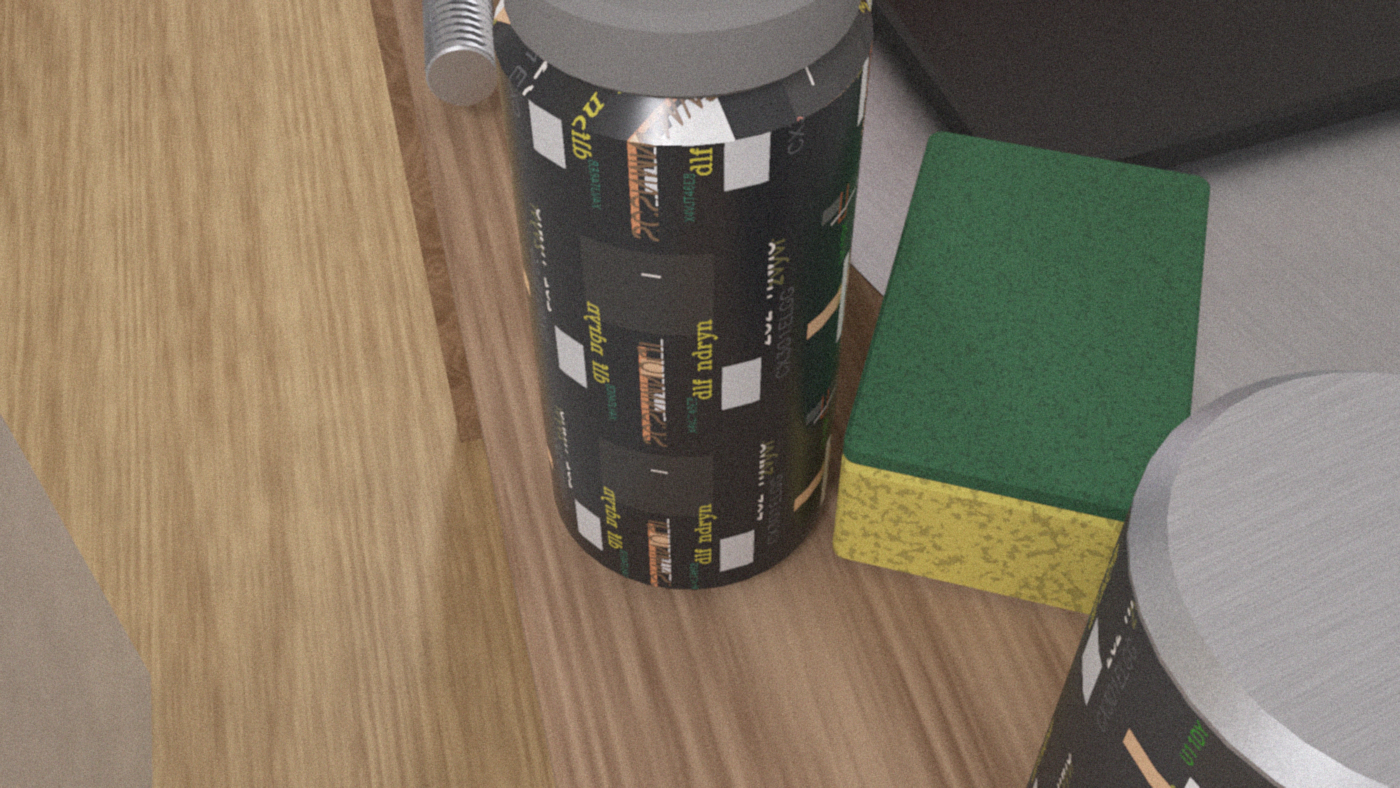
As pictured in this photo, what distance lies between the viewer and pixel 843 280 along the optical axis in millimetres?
265

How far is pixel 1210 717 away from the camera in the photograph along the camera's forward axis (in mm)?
176

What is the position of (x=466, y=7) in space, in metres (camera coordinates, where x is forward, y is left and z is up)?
(0.396, 0.063, 0.104)

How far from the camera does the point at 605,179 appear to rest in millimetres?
224

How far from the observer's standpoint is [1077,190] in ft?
1.098

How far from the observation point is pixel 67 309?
50.45 inches

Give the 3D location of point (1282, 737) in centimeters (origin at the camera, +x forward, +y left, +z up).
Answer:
(17.1, -6.8, -4.0)

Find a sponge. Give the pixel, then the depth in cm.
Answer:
(1022, 367), 30.0 cm

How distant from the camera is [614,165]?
0.221 metres

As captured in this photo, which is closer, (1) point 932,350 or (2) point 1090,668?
(2) point 1090,668

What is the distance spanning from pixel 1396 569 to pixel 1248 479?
0.82 inches

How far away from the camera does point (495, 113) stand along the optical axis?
1.370 feet

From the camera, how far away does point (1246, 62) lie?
1.348 feet

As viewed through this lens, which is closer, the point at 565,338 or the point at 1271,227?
the point at 565,338

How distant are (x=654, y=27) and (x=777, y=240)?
0.149ft

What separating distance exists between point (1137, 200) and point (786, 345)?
0.388ft

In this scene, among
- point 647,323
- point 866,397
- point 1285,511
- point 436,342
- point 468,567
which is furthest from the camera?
point 436,342
